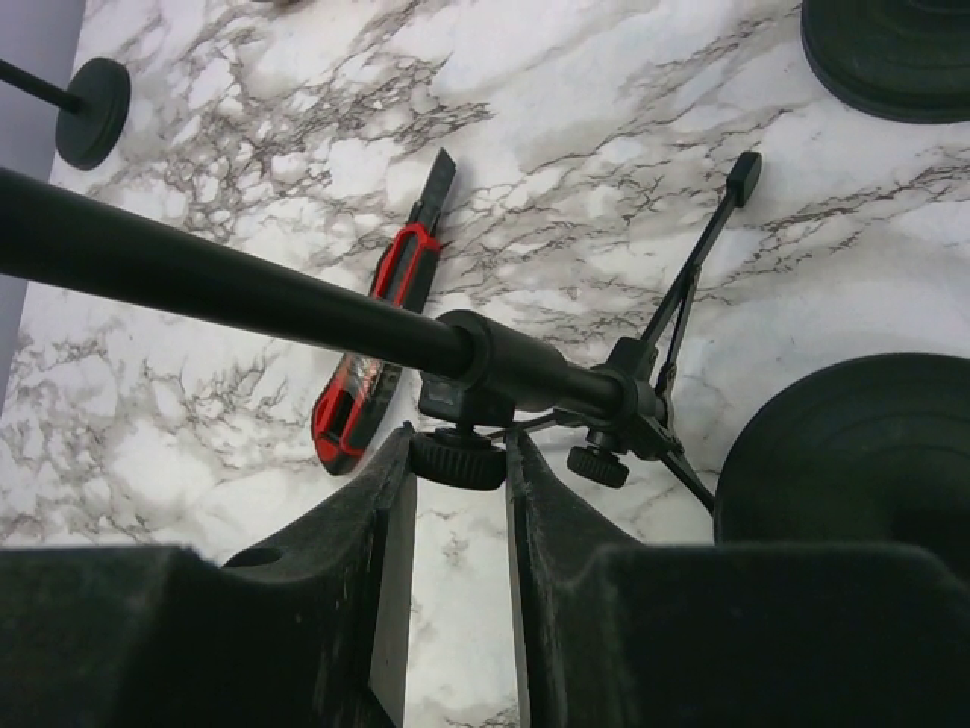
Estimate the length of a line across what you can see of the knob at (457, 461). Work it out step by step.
Physical size: about 1.1 cm
Endpoints: (453, 485), (462, 434)
Apparent size = sqrt((462 - 453)^2 + (485 - 434)^2) = 52 px
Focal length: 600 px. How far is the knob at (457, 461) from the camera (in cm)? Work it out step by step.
Depth = focal length * physical size / apparent size = 600 * 1.1 / 52 = 12.7 cm
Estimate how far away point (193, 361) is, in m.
0.439
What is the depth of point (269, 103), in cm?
43.8
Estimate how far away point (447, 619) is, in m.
0.297
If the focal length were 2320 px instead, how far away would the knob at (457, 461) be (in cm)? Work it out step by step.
Depth = focal length * physical size / apparent size = 2320 * 1.1 / 52 = 49.1 cm
